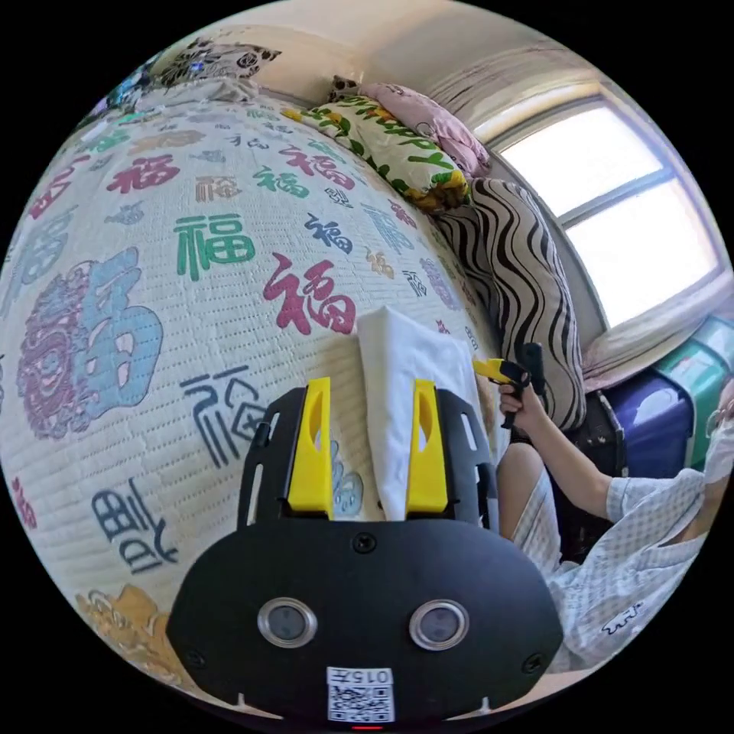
### Which is closer to the camera if you compare the point at (343, 352) and the point at (431, 225)?
A: the point at (343, 352)
B: the point at (431, 225)
A: the point at (343, 352)

### How far apart are the point at (189, 352) and the point at (303, 456) in real space, point to point?
A: 71 mm
B: 146 mm
B: 146 mm

### Depth to the point at (322, 331), please.
A: 229 mm
B: 449 mm
C: 878 mm
A: 229 mm

### the depth at the point at (303, 456)?
A: 75 mm
B: 145 mm
C: 39 mm
A: 75 mm

